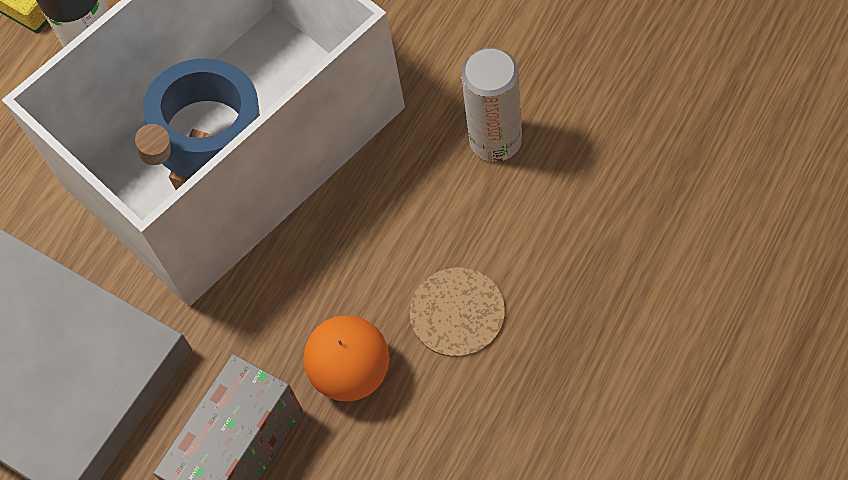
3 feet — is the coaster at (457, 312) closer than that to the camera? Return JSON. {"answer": false}
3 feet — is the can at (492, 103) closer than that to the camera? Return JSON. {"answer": false}
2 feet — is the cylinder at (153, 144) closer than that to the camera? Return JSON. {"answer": false}
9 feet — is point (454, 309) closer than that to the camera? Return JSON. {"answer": true}
